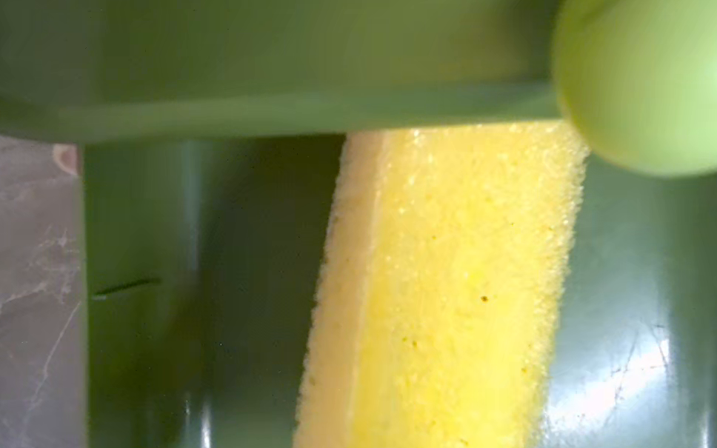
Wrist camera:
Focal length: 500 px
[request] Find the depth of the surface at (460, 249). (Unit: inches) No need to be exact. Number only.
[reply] 4
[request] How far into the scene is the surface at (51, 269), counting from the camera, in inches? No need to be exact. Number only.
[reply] 10
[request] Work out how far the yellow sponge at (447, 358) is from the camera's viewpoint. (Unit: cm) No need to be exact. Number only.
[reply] 11
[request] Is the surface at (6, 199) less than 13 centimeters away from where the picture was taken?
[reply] no
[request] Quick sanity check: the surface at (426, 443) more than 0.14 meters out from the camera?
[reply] no
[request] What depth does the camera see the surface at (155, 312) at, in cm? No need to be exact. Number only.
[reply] 14
